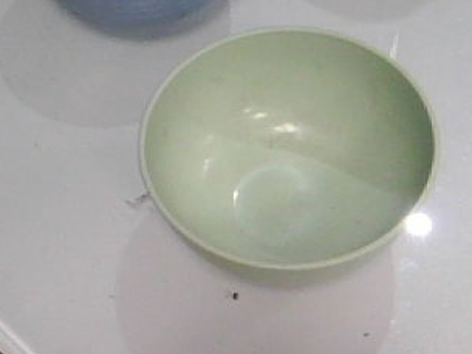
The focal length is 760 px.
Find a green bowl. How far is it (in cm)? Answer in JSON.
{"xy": [287, 139], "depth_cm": 39.1}
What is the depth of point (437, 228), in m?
0.386
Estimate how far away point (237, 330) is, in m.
0.360
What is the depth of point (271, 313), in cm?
36.3
